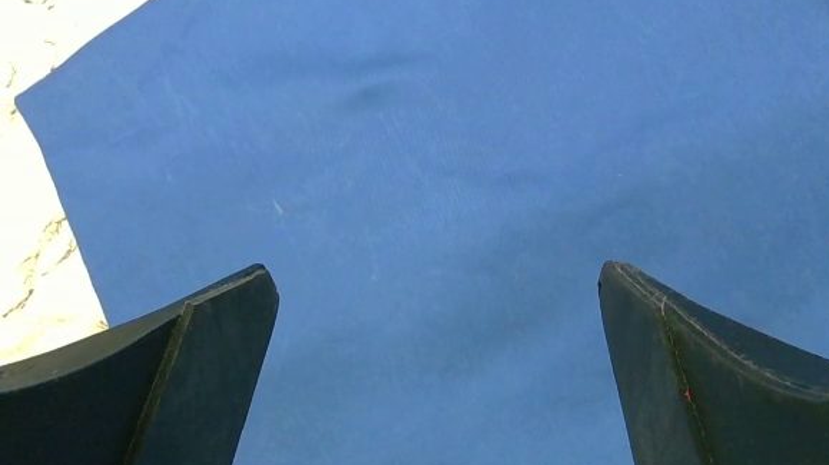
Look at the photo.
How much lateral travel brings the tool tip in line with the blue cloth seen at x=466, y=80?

Around 10 millimetres right.

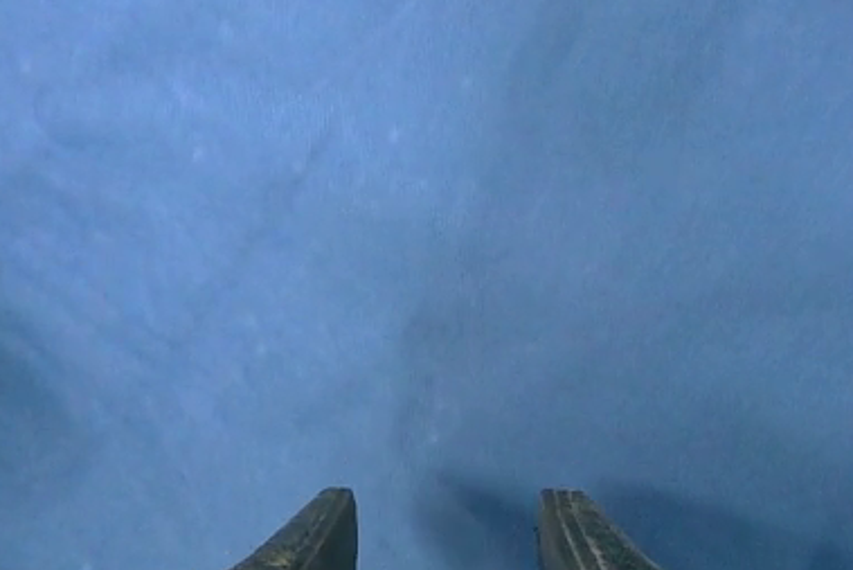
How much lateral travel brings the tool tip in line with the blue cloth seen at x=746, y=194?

Around 48 millimetres right.

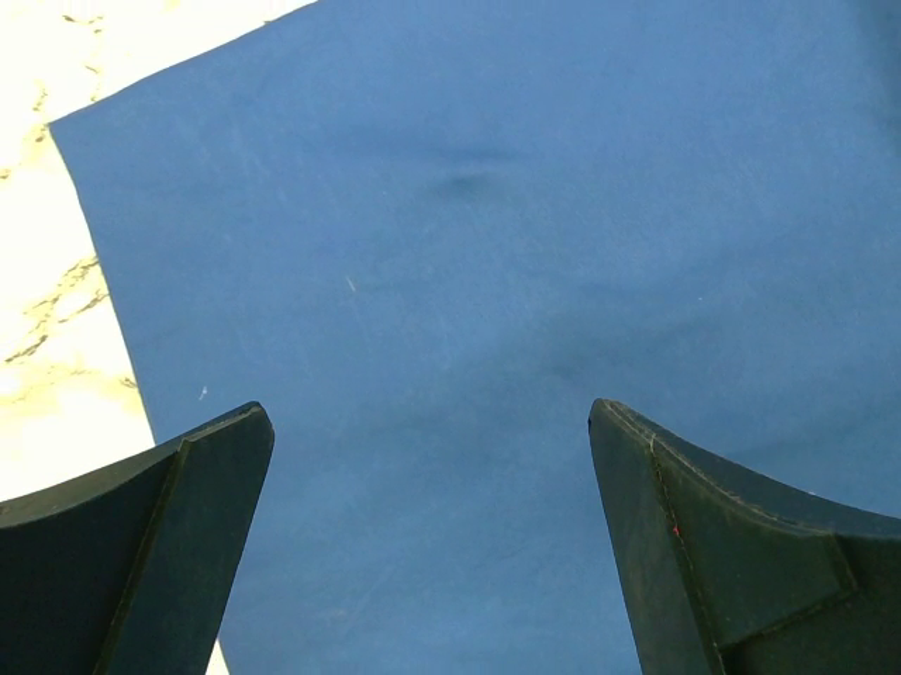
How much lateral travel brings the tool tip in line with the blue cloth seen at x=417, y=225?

Around 12 millimetres left.

